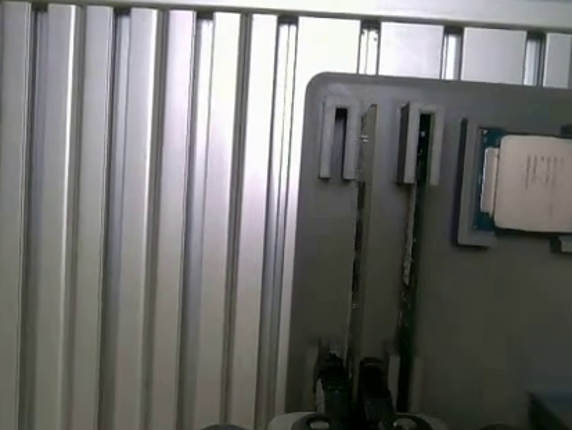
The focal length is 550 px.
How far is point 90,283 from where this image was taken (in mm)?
269

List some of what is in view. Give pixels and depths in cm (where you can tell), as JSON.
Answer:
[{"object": "ram", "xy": [358, 255]}, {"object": "processor chip", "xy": [538, 186], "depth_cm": 23.5}, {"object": "table", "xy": [72, 228], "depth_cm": 27.0}, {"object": "tray", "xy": [513, 323], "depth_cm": 25.1}]

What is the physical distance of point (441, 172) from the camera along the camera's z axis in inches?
9.83

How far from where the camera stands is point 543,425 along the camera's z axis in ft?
0.795

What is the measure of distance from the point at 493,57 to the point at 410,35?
0.134ft

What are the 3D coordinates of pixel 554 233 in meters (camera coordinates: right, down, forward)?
(0.121, 0.008, 0.240)

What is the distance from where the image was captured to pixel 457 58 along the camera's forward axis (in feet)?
0.846

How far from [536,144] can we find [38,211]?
9.30 inches

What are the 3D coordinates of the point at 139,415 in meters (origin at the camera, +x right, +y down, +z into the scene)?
(-0.073, 0.099, 0.271)

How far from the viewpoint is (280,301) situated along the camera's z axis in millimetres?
267

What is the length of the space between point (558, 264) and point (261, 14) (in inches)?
7.21

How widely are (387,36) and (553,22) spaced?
0.079 m

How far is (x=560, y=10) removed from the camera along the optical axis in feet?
0.831

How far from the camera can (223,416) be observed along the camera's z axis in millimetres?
271

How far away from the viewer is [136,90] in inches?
10.45
